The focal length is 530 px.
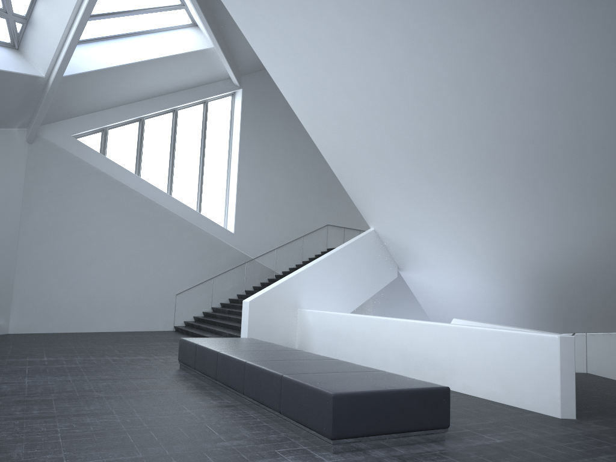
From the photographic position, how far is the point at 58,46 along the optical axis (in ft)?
44.9

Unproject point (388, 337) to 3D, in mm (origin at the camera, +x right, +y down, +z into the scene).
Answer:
(1609, 2112, 10611)

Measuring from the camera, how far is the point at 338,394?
5143 mm

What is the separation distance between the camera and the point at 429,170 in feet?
38.5

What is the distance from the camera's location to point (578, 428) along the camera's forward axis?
21.6ft

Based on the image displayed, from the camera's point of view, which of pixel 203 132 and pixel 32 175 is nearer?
pixel 32 175

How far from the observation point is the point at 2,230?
1480cm

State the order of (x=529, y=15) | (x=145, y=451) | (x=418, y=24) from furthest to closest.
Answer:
(x=418, y=24) → (x=529, y=15) → (x=145, y=451)

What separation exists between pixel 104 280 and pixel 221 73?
347 inches

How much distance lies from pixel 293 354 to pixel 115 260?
36.3 feet

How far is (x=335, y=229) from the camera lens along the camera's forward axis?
24.8 metres

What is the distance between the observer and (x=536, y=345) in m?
7.54

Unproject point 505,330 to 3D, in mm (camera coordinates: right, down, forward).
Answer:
(2986, 1509, 8085)

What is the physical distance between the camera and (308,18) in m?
10.6

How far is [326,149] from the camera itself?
50.0ft

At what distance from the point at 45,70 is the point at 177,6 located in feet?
16.1

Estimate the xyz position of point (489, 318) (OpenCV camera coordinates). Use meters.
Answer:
(5.47, 2.63, 16.03)

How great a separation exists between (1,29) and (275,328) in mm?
10116

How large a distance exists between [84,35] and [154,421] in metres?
13.3

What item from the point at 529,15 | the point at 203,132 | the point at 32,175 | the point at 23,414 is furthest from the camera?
the point at 203,132

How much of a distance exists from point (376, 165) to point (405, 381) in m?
8.25

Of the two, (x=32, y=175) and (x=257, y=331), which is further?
(x=32, y=175)
